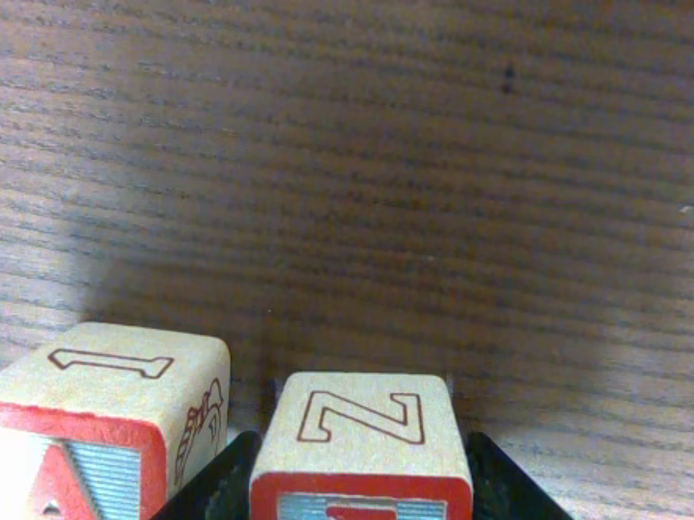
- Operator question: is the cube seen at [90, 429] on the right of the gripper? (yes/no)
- no
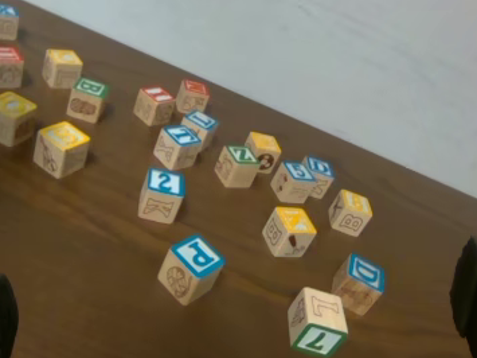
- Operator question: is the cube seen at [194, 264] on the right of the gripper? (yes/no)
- no
